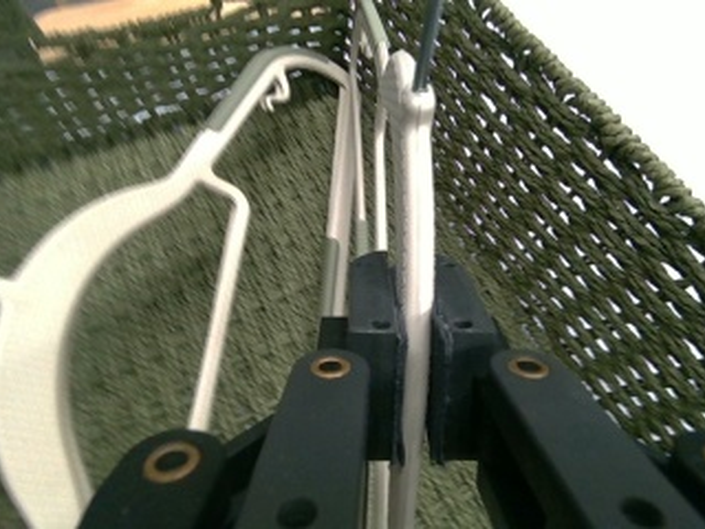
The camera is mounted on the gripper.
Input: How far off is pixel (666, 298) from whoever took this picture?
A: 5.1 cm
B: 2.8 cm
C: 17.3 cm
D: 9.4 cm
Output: C
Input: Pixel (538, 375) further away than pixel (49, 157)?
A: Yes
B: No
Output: B
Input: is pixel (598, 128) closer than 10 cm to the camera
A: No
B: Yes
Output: A
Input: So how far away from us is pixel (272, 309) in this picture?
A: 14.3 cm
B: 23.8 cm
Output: B
